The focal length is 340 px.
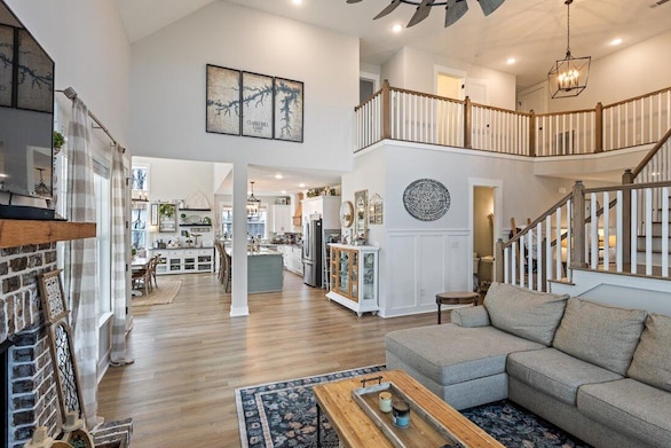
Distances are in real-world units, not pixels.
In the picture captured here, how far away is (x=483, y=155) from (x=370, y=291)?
3314 millimetres

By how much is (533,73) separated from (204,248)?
1016 centimetres

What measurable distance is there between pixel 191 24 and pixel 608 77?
8.55 metres

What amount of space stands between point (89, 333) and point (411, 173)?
4718 millimetres

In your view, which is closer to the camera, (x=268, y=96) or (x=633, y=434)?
(x=633, y=434)

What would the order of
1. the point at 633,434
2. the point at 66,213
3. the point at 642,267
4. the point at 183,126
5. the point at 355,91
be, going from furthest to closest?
the point at 355,91
the point at 183,126
the point at 642,267
the point at 66,213
the point at 633,434

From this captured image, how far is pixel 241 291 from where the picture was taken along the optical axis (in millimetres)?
5554

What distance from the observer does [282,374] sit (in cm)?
334

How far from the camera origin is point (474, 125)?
20.8 ft

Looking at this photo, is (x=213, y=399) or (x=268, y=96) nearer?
(x=213, y=399)

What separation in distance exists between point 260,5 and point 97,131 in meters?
3.86

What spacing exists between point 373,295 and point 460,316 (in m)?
2.38

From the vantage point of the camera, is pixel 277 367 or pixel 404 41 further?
pixel 404 41

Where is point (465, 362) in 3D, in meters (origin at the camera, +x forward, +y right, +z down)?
(2.55, 1.00, 1.07)

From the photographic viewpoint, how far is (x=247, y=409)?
8.82 feet

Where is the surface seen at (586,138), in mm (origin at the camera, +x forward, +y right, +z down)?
(6471, 4926, -1680)

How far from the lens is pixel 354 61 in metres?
6.67

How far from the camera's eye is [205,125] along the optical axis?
5550mm

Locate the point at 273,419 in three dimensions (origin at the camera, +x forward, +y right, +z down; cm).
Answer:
(255, -47, 149)

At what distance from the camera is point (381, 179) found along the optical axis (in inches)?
219

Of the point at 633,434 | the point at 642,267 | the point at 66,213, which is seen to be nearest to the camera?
the point at 633,434

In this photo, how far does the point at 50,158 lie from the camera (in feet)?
6.29

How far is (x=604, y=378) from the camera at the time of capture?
7.34ft
